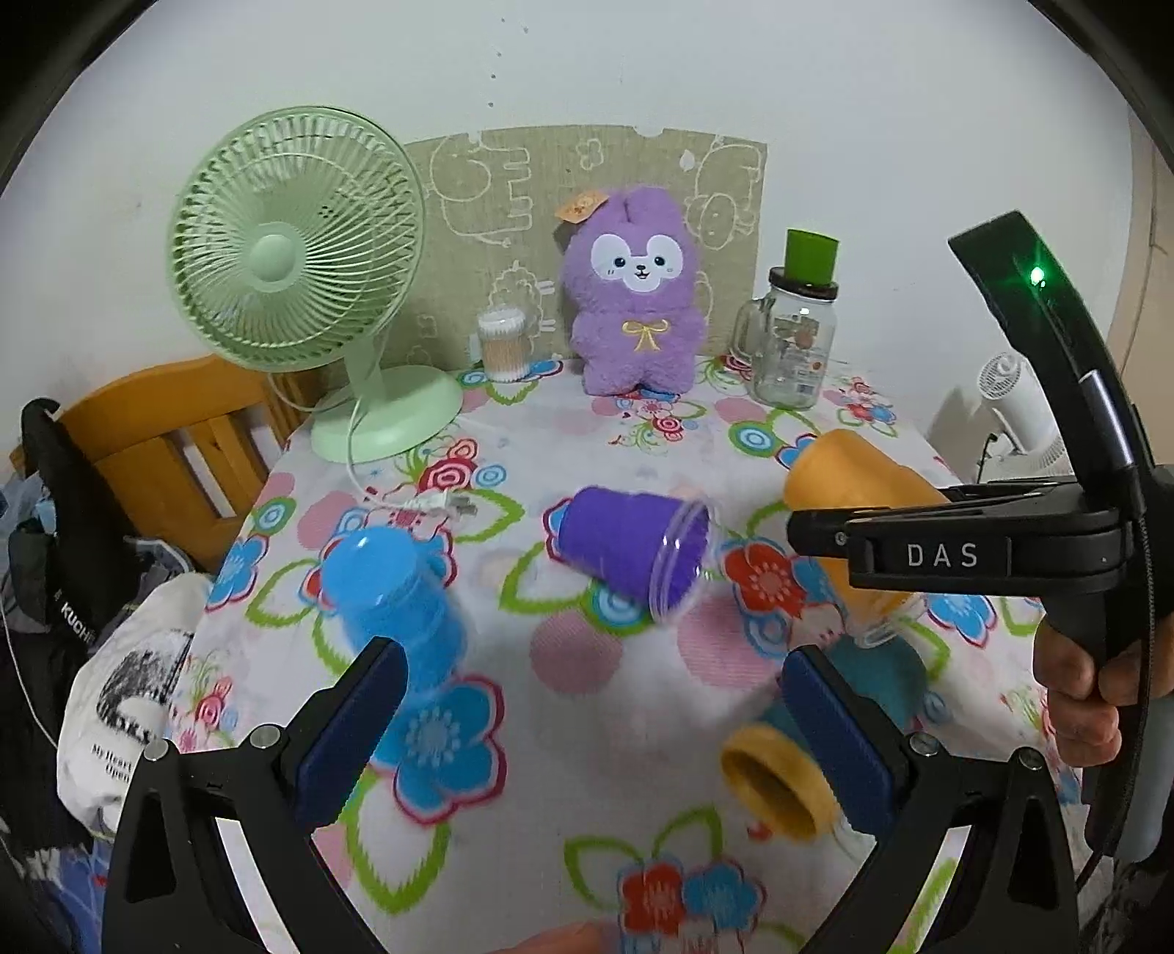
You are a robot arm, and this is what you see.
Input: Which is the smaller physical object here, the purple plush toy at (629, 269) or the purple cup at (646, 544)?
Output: The purple cup
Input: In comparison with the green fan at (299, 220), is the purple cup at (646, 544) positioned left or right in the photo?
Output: Right
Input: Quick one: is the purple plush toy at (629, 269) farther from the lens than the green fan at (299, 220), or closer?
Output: Farther
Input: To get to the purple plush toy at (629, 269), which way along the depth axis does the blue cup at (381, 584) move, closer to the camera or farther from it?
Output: Farther
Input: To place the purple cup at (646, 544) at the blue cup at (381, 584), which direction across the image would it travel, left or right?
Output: Left
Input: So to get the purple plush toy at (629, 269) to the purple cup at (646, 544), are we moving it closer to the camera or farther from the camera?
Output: Closer
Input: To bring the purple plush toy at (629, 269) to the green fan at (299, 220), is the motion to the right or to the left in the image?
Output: Left
